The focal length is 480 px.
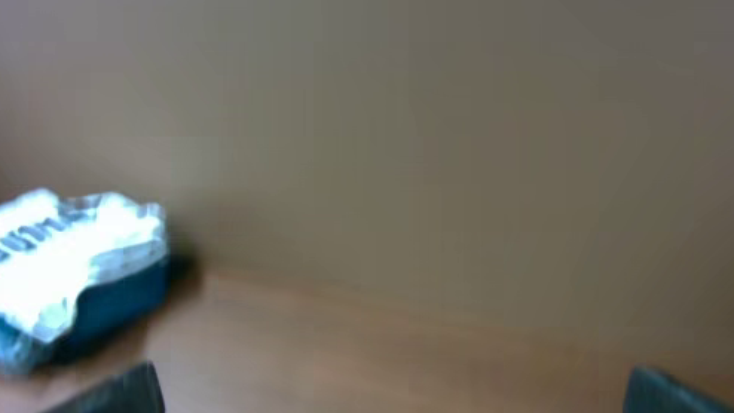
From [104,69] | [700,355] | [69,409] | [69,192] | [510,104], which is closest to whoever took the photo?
[69,409]

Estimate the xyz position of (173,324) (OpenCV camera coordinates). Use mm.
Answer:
(-281, 173, 724)

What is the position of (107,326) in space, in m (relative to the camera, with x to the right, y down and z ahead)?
(-0.360, 0.167, 0.696)

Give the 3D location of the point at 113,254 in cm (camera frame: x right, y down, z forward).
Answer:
(-35.4, 6.8, 70.3)

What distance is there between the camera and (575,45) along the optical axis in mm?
467

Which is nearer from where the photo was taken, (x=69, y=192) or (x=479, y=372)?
(x=479, y=372)

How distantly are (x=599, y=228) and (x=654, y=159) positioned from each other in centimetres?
10.2

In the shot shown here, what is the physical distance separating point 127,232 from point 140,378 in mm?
719

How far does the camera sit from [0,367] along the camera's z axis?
62.3cm

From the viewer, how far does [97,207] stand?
30.16 inches

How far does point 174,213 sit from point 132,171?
3.55 inches

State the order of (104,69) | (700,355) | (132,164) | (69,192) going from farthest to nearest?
1. (69,192)
2. (132,164)
3. (104,69)
4. (700,355)

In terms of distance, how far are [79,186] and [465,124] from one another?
680 millimetres

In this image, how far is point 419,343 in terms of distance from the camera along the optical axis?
0.662 metres

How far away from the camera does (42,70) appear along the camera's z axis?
759 mm

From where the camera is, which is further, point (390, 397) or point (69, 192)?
point (69, 192)

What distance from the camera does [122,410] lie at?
0.084 meters

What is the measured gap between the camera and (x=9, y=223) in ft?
2.415

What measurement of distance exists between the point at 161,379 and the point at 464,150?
18.83 inches

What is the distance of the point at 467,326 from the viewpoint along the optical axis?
691 mm

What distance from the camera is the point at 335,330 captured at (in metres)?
0.696

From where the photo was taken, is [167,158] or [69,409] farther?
[167,158]

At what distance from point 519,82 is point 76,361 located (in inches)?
26.16
